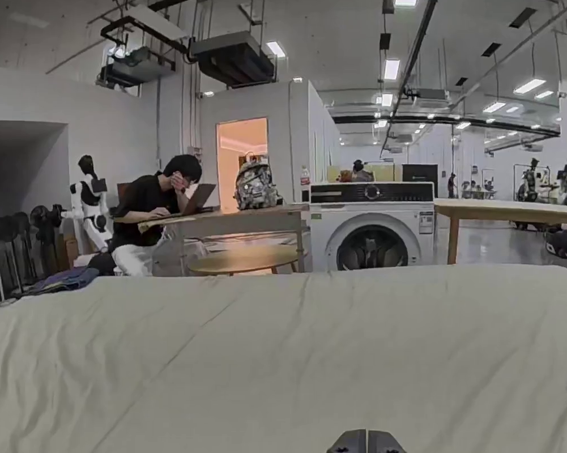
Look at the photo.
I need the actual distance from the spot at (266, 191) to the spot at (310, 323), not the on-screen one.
129.1 cm
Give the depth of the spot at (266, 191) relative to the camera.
181.9 cm
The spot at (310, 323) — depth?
59.4 cm
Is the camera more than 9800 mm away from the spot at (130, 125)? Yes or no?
no
